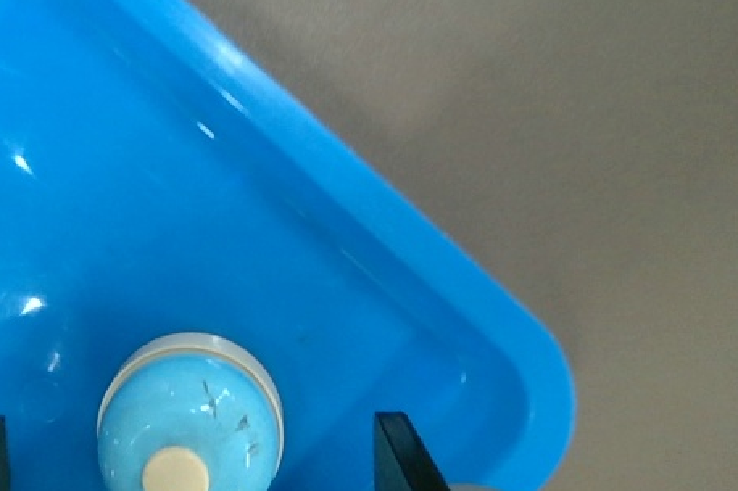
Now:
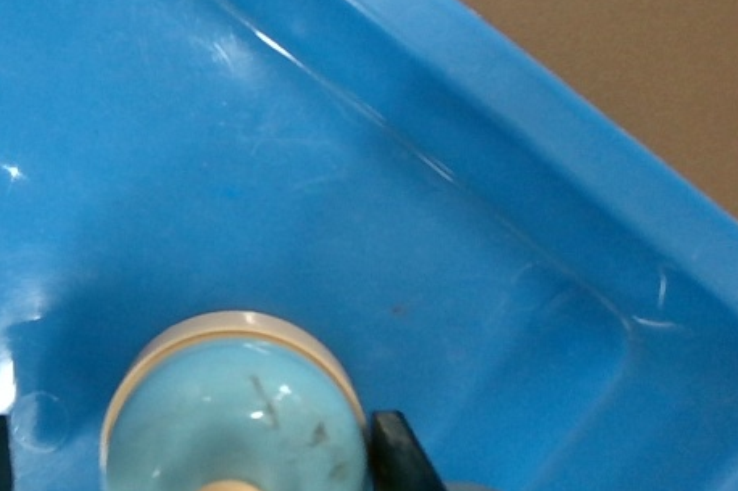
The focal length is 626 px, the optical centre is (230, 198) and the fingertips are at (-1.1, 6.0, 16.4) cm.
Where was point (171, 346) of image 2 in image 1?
[151, 355]
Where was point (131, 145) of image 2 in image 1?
[128, 211]
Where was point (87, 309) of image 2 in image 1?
[92, 322]
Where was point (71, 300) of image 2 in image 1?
[82, 314]
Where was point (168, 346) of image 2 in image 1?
[149, 355]
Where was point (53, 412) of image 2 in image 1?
[54, 395]
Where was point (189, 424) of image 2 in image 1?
[157, 409]
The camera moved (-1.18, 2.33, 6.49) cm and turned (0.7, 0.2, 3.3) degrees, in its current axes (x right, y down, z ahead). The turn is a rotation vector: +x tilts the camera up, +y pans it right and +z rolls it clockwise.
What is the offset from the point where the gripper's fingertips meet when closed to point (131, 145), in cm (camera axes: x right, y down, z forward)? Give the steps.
Match in image 1: (128, 211)
Lens distortion: small
Corrected for the turn = (128, 211) rotated by (-0.7, -0.2, -3.3) degrees = (127, 225)
Disparity in y = 225 − 145 = 80 px
Pixels from centre = 225 − 198 = 27 px
Depth = (focal length × move down − pixels from centre × move ahead) ÷ disparity = (626 × 2.33 − 27 × 6.49) ÷ 80 = (1458.58 − 175.23) ÷ 80 = 1283.35 ÷ 80 = 16.0 cm
Right of the camera = (x − centre x) × depth ÷ focal length = (131 − 230) × 16.0 ÷ 626 = -2.5 cm
Down from the camera = (y − centre y) × depth ÷ focal length = (145 − 198) × 16.0 ÷ 626 = -1.4 cm
Offset = (right, down, depth) − fingertips = (-2.5, -1.4, 16.0) − (-1.1, 6.0, 16.4) = (-1.4, -7.4, -0.4) cm
Would closing now pinch that exact spot? no
